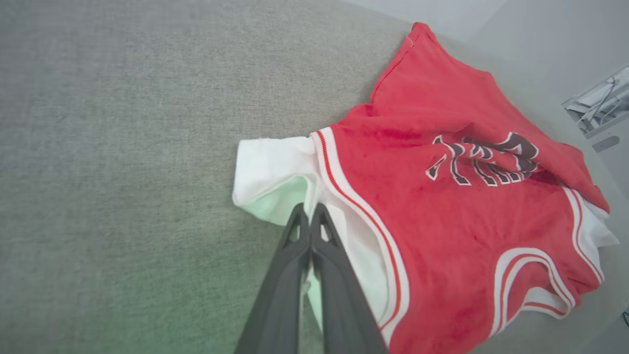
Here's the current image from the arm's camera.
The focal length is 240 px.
The white sleeve at pixel 268,164 is at a depth of 0.146 meters.
The camera sees the point at 96,196 at a depth of 0.114 meters.
The depth at the point at 418,196 is 0.186 meters.
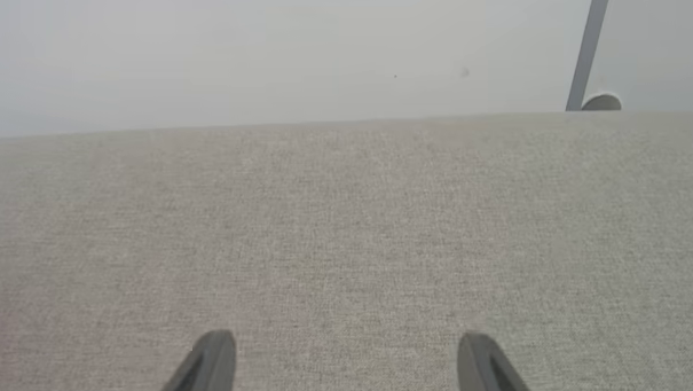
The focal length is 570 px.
The point at 214,288 is at a depth of 0.256 meters.
The camera sees the point at 319,381 at a depth of 0.216 meters.
The depth at the point at 521,178 is 0.326 meters.
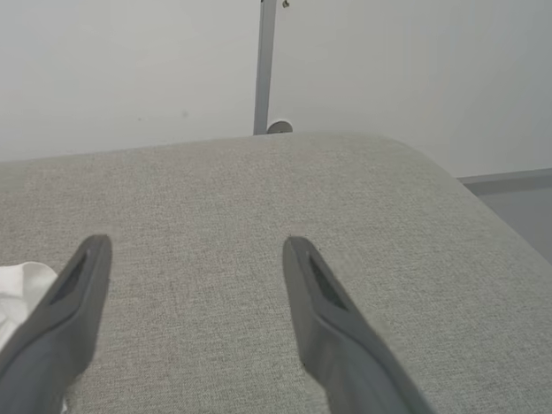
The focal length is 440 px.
The point at 358,136 is at a depth of 0.500 meters.
The camera sees the point at 273,50 at a depth of 0.641 meters.
The depth at the point at 49,234 is 0.300 meters.
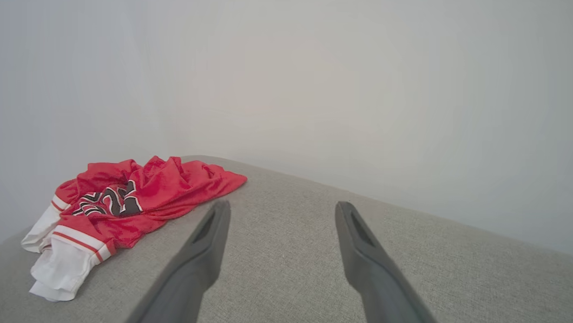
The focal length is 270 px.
The garment at pixel 122,206 is at a depth of 0.360 meters.
The camera sees the point at 186,180 at a depth of 0.407 meters.
The depth at the point at 449,142 is 0.469 meters.
